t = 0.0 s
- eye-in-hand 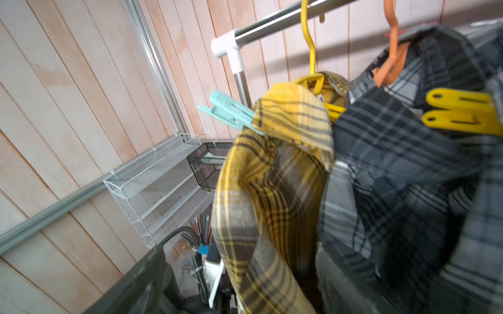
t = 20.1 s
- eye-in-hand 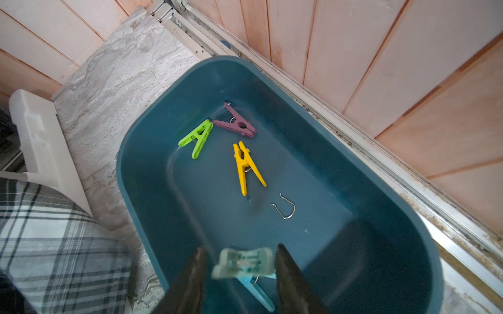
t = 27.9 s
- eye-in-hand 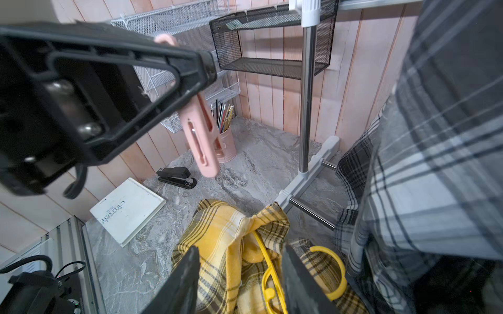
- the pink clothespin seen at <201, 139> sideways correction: Left 0.025 meters
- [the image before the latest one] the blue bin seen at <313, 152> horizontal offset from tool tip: Right 0.066 meters
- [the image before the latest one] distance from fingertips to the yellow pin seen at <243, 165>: 0.110 meters
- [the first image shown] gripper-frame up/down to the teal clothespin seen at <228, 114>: Up 0.046 meters
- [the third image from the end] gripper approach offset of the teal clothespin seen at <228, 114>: 0.103 meters
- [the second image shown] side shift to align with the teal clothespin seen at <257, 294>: Right 0.015 meters
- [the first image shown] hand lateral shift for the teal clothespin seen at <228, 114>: Left 0.014 meters
